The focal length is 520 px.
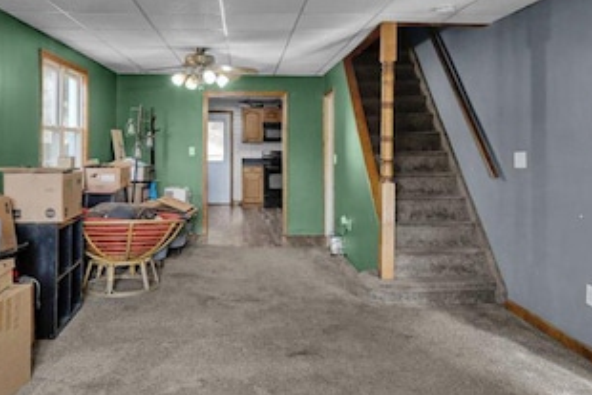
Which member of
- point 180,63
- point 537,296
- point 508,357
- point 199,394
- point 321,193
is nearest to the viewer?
point 199,394

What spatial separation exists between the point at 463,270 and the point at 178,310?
8.01ft

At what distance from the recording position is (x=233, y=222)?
8.96 m

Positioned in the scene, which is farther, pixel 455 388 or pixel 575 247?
pixel 575 247

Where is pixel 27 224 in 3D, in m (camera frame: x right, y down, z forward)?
(-1.83, 0.17, 3.48)

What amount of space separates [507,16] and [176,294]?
3.58 m

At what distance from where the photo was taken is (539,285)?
3.88m

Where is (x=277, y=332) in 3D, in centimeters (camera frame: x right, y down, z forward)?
(-13, 92, 364)

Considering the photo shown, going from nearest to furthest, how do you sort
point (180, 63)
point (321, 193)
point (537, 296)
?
point (537, 296) < point (180, 63) < point (321, 193)

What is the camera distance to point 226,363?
312 centimetres

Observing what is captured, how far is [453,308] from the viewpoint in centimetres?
428

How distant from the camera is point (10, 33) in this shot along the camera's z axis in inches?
156

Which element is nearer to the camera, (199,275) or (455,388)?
(455,388)

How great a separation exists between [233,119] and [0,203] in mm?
8461

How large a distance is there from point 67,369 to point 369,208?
3.03 metres

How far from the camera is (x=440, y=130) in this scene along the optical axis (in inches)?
222

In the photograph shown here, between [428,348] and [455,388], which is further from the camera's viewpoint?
[428,348]

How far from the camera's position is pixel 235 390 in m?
2.78

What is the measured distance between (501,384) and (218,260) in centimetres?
360

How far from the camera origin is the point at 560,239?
3626 millimetres

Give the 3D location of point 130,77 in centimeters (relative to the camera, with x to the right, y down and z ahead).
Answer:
(-238, -174, 724)

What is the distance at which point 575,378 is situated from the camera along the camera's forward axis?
3027 mm

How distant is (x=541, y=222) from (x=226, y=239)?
444 cm
